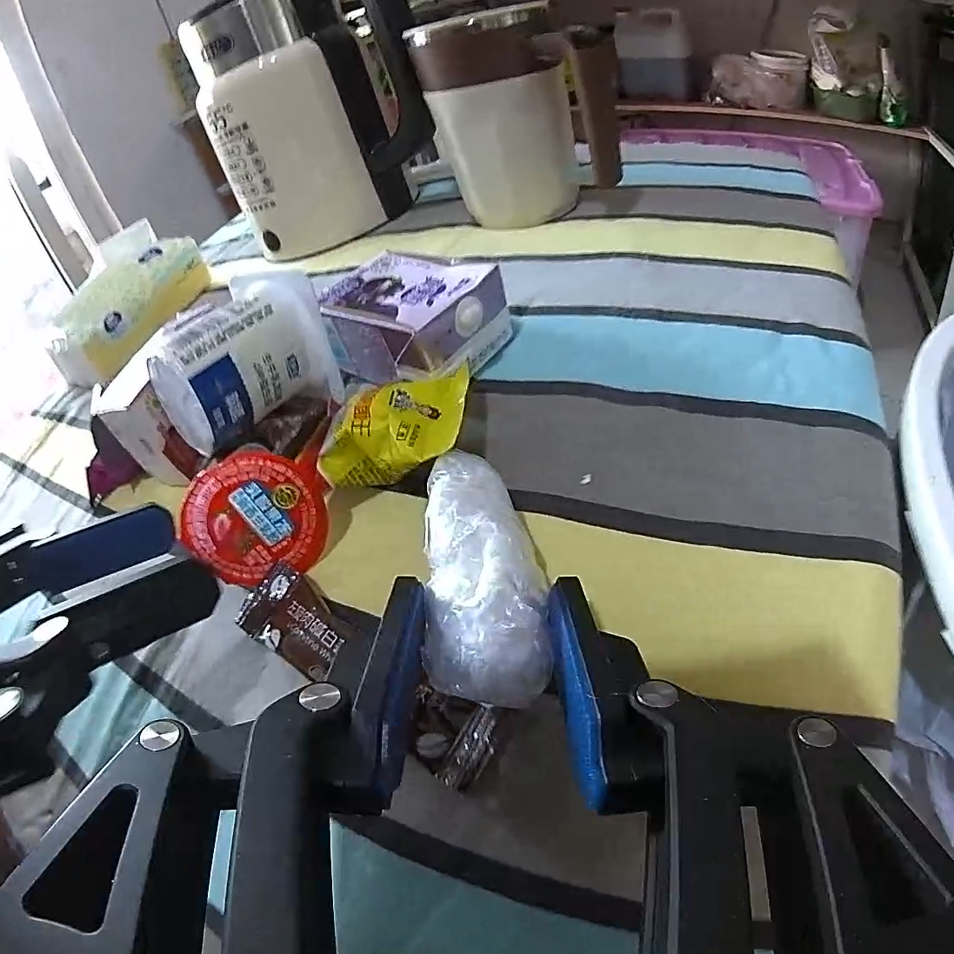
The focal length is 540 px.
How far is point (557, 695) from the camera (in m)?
0.123
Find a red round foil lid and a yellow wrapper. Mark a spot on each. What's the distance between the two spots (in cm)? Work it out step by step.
Red round foil lid: pixel (250, 510), depth ~ 15.2 cm
Yellow wrapper: pixel (390, 429), depth ~ 16.7 cm
Difference in the image plane ~ 4.9 cm
Depth difference = 16.7 - 15.2 = 1.5 cm
Straight-line distance = sqrt(difference in the image plane**2 + depth difference**2) = sqrt(4.9**2 + 1.5**2) = 5.1 cm
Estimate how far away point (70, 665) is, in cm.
8.8
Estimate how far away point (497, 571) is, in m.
0.112
